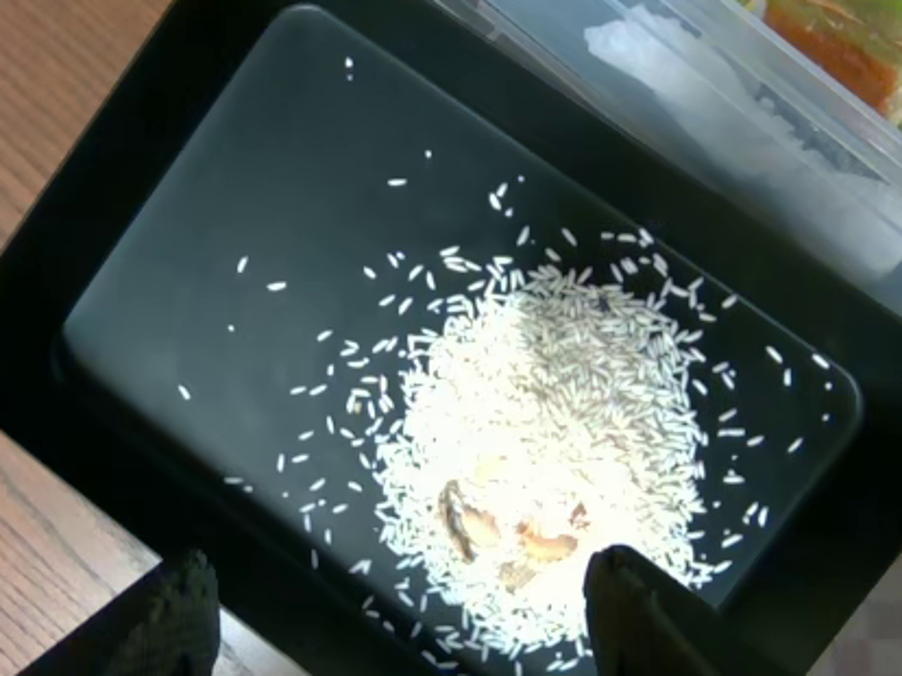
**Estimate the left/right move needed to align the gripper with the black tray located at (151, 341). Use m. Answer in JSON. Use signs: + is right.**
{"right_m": -0.089}

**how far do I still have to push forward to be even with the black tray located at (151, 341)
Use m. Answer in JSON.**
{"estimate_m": 0.161}

